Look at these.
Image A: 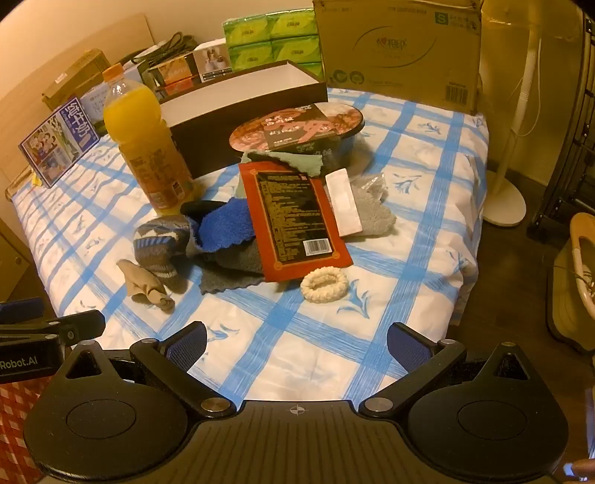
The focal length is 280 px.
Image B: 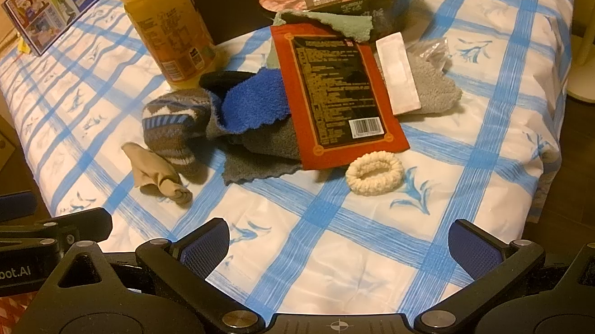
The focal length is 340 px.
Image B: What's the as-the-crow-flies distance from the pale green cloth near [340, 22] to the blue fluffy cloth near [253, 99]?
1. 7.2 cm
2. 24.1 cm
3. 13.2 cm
3
